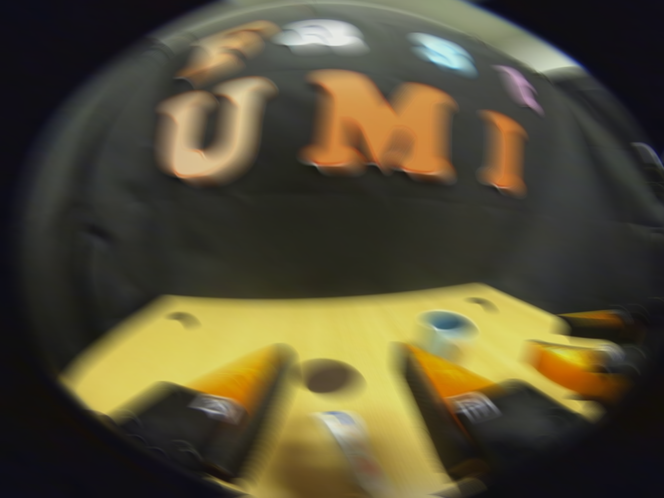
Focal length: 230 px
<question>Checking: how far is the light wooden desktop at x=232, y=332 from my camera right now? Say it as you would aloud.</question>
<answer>four hundred three millimetres</answer>
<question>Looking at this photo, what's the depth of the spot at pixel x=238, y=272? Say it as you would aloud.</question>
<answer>five hundred fourteen millimetres</answer>
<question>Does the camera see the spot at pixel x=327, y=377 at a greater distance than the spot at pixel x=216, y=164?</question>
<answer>no</answer>
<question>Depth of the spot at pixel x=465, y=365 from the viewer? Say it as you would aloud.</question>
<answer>two hundred seventy-three millimetres</answer>
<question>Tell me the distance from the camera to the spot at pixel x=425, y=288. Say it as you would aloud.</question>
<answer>five hundred seventy-two millimetres</answer>
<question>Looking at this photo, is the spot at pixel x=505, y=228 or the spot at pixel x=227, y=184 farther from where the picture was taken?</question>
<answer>the spot at pixel x=505, y=228</answer>
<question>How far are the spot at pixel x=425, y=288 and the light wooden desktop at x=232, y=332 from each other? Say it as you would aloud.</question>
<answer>five hundred six millimetres</answer>
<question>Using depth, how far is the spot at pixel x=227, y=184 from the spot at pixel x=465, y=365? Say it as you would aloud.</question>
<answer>six hundred nineteen millimetres</answer>
